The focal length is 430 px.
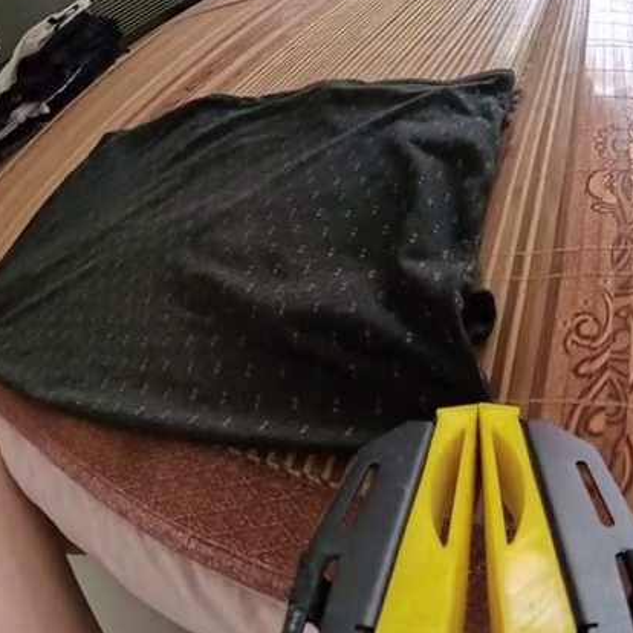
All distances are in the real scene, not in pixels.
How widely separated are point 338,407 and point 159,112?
2.267 ft

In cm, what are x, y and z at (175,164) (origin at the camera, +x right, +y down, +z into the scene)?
(-19.2, -19.3, 55.5)

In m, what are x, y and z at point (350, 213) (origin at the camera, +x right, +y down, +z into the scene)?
(0.026, -0.085, 0.357)

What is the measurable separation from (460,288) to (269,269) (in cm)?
16.2

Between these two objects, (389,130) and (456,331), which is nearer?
(456,331)

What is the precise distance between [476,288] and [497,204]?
9.4 cm

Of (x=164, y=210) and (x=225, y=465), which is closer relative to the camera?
(x=225, y=465)

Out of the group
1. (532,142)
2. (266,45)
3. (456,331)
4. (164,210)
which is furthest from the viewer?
(266,45)

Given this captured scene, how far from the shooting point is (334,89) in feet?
1.679

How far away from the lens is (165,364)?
34.2cm

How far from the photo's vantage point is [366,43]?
621 mm

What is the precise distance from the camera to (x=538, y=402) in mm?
193

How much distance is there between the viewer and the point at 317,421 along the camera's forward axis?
0.256m

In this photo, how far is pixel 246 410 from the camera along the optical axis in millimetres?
284

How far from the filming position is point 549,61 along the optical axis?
1.365ft

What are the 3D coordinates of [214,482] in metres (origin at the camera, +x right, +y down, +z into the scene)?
(-0.070, 0.103, 0.271)

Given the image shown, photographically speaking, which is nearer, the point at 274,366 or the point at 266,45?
the point at 274,366

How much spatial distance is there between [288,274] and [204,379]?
0.324ft

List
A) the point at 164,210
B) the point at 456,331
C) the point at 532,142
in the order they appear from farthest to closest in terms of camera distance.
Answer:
the point at 164,210 > the point at 532,142 > the point at 456,331

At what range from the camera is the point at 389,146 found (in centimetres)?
39.2

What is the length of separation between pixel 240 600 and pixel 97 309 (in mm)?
317

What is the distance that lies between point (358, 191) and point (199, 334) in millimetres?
174

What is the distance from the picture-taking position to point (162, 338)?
362mm
